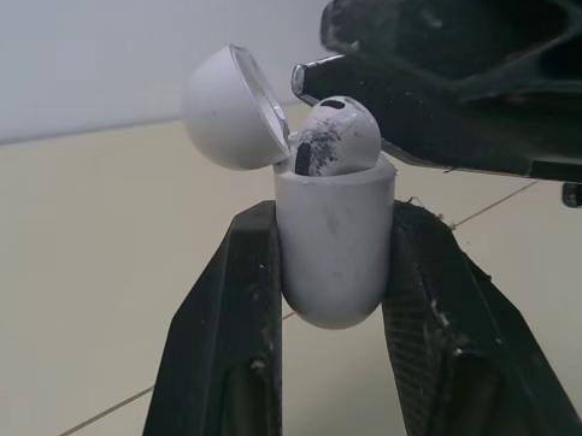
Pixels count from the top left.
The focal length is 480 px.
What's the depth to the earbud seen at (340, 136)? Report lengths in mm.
Around 78 millimetres.
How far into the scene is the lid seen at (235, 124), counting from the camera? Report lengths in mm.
It's 71 millimetres away.
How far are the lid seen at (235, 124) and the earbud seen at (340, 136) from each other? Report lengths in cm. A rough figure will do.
That's roughly 2 centimetres.
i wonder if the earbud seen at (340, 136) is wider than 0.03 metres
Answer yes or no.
No
